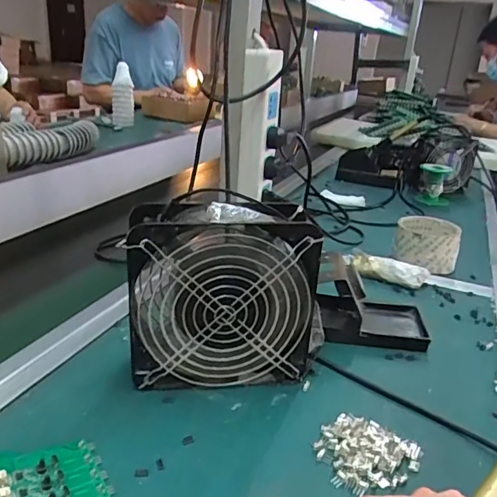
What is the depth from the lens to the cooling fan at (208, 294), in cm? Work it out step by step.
Edge pixels: (117, 244), (322, 244)
True span across the view ≈ 17.3 cm
Span in the image = 322 − 117 = 205 px
Focal length ≈ 480 px
Distance from the camera = focal length × true span ÷ span in the image = 480 × 17.3 ÷ 205 = 40.5 cm
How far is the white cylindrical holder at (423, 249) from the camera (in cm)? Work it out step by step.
Edge pixels: (394, 245), (460, 245)
True span across the view ≈ 9.2 cm
Span in the image = 460 − 394 = 66 px
Distance from the camera = focal length × true span ÷ span in the image = 480 × 9.2 ÷ 66 = 66.9 cm
